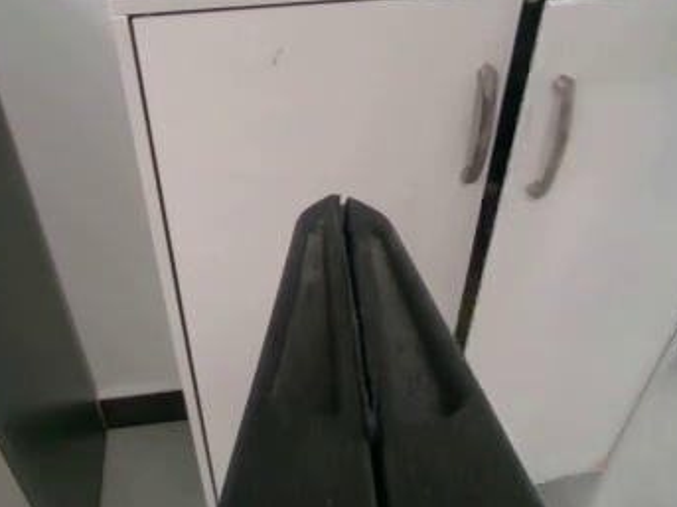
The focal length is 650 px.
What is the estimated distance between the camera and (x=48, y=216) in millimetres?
734

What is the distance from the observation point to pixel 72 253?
77.4 cm

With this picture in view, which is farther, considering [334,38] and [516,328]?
[516,328]

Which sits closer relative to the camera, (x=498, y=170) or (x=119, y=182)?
(x=498, y=170)

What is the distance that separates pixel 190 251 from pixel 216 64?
0.472 feet

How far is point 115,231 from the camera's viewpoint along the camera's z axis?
2.519 ft

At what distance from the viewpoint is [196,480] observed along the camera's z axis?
3.099 feet

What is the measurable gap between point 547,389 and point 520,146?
1.053ft

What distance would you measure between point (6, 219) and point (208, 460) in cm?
31.1

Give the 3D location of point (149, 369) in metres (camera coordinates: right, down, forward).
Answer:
(-0.277, 0.170, 0.941)

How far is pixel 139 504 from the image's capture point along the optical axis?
914 mm

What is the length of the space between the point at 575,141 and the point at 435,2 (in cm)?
16.1

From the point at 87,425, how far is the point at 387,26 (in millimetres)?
714

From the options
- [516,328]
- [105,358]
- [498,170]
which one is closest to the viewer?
[498,170]

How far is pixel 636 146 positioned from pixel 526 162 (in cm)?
8.4

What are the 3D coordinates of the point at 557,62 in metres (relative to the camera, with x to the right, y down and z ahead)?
(0.140, -0.124, 0.433)

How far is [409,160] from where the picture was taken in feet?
1.51

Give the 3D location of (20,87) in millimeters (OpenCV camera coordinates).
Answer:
(-320, -167, 636)

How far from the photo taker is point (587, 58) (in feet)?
1.43

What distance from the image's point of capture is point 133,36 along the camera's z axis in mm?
360

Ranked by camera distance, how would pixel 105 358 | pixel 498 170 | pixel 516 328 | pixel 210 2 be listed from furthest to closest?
pixel 105 358 > pixel 516 328 > pixel 498 170 > pixel 210 2

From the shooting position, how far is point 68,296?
0.82m

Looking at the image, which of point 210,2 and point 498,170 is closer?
point 210,2
